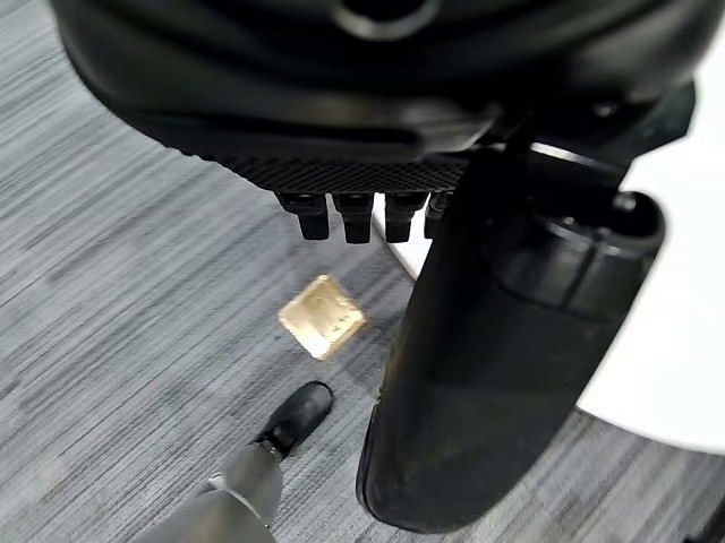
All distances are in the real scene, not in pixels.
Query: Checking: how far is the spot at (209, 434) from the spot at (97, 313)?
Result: 11.6 inches.
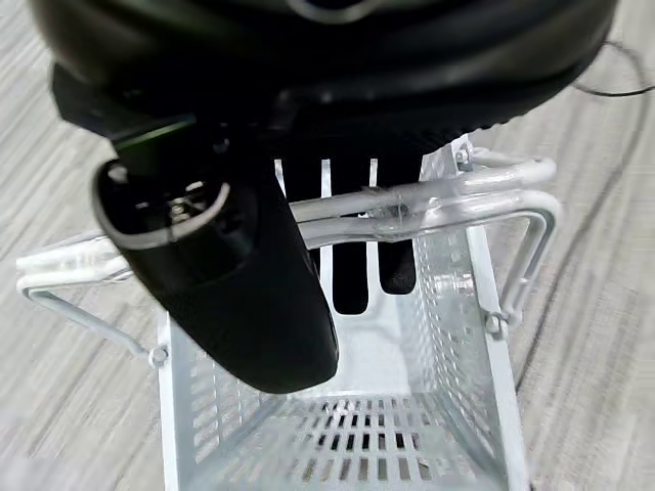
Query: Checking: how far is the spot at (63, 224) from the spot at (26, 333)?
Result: 12.4 inches.
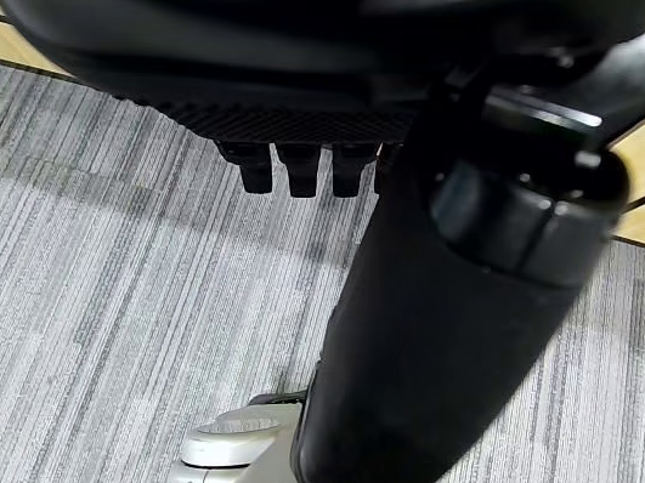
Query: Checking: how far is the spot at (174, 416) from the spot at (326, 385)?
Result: 24.3 inches.
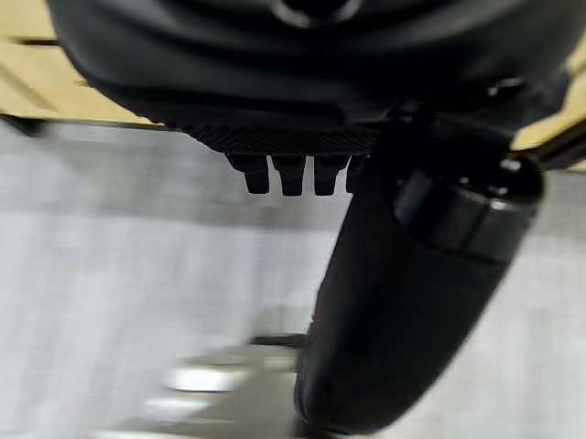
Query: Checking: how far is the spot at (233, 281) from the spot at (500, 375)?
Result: 23.2 inches.
